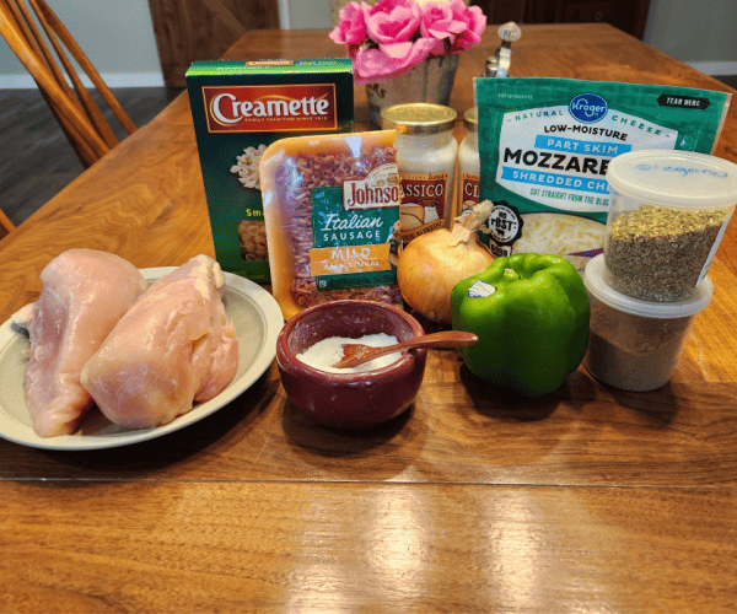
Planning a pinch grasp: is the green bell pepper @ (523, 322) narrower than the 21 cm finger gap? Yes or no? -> yes
